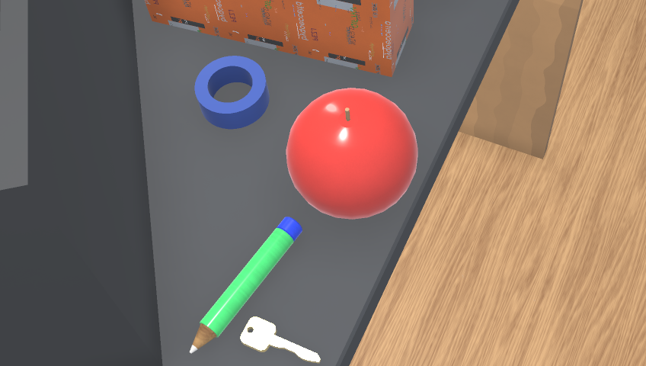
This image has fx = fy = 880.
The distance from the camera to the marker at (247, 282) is 544 mm.
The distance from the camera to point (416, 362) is 1240 mm.
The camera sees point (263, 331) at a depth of 538 mm.
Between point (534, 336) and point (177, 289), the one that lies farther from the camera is point (534, 336).
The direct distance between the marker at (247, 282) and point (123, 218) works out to 88 mm.
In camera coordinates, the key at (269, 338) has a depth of 535 mm.
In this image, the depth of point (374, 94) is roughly 544 mm.
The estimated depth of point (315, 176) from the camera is 525 mm.
